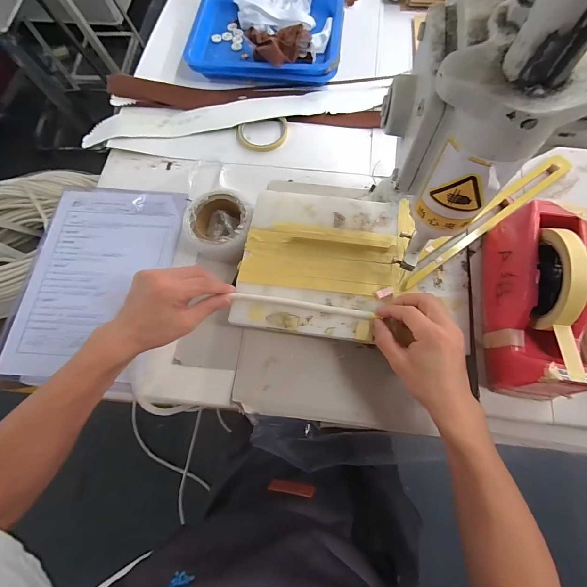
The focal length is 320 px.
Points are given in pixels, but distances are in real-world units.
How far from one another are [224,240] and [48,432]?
0.284 metres

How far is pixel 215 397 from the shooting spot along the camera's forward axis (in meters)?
0.444

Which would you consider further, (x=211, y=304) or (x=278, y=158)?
(x=278, y=158)

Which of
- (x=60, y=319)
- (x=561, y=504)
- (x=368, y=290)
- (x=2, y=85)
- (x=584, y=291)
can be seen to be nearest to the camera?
(x=584, y=291)

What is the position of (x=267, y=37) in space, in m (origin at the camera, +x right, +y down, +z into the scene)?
(-0.043, -0.442, 0.527)

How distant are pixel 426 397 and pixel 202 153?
0.514 metres

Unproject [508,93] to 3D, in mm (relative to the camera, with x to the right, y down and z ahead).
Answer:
(110, -102, 150)

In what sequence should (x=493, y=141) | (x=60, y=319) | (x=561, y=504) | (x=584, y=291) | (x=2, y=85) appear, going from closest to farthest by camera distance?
1. (x=493, y=141)
2. (x=584, y=291)
3. (x=60, y=319)
4. (x=561, y=504)
5. (x=2, y=85)

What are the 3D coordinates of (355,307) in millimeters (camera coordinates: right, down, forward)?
(80, 16, 401)

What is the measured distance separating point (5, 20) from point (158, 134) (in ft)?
3.029

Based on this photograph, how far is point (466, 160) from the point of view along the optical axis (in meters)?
0.190

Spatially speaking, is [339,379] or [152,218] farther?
[152,218]

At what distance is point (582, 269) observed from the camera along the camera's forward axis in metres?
0.265

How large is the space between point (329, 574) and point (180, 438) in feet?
2.804

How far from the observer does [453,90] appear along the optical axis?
15.8 cm

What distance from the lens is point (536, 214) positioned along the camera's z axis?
31.7 centimetres

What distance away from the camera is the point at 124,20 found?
4.684 feet

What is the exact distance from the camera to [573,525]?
34.03 inches

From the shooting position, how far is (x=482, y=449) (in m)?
0.317

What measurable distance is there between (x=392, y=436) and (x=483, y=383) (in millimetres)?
347

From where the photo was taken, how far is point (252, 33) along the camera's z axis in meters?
0.533

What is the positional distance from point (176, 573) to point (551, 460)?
1092 mm
